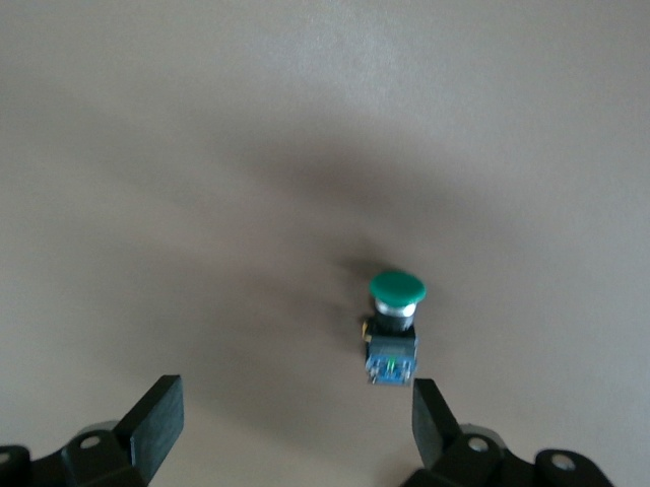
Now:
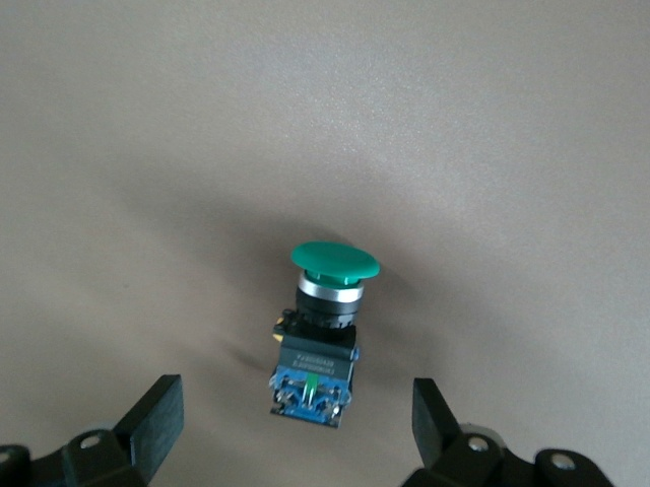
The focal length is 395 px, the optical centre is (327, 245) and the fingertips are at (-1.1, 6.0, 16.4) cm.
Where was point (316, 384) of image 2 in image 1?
[394, 361]
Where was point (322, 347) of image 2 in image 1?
[396, 340]
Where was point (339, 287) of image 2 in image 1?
[402, 307]
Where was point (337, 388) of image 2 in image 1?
[408, 363]
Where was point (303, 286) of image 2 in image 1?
[379, 308]
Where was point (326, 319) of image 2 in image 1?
[396, 326]
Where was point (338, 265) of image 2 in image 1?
[400, 295]
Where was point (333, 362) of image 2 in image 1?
[404, 348]
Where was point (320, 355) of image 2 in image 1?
[395, 345]
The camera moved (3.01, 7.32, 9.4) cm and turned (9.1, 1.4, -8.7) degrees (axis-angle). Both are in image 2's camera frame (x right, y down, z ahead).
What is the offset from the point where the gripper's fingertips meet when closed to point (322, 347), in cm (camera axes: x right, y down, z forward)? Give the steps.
In image 1: (396, 340)
Lens distortion: small
Corrected for the turn = (396, 340) rotated by (-9.1, -1.4, 8.7) degrees = (369, 418)
Disparity in y = 418 - 347 = 71 px
Pixels from centre = 418 - 245 = 173 px
Depth = (focal length × move down - pixels from centre × move ahead) / disparity = (395 × 7.32 - 173 × 9.4) / 71 = (2891.4 - 1626.2) / 71 = 1265.2 / 71 = 17.8 cm
Right of the camera = (x - centre x) × depth / focal length = (322 - 327) × 17.8 / 395 = -0.2 cm
Down from the camera = (y - centre y) × depth / focal length = (347 - 245) × 17.8 / 395 = 4.6 cm
Offset = (right, down, depth) - fingertips = (-0.2, 4.6, 17.8) - (-1.1, 6.0, 16.4) = (0.9, -1.4, 1.4) cm
If I closed now, would that point be between the fingertips? maybe
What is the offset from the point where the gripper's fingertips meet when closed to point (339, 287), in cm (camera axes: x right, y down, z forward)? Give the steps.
In image 1: (402, 307)
Lens distortion: small
Corrected for the turn = (402, 307) rotated by (-9.1, -1.4, 8.7) degrees = (379, 383)
Disparity in y = 383 - 287 = 96 px
Pixels from centre = 383 - 245 = 138 px
Depth = (focal length × move down - pixels from centre × move ahead) / disparity = (395 × 7.32 - 138 × 9.4) / 96 = (2891.4 - 1297.2) / 96 = 1594.2 / 96 = 16.6 cm
Right of the camera = (x - centre x) × depth / focal length = (339 - 327) × 16.6 / 395 = 0.5 cm
Down from the camera = (y - centre y) × depth / focal length = (287 - 245) × 16.6 / 395 = 1.8 cm
Offset = (right, down, depth) - fingertips = (0.5, 1.8, 16.6) - (-1.1, 6.0, 16.4) = (1.6, -4.2, 0.2) cm
If I closed now, would that point be between the fingertips? no
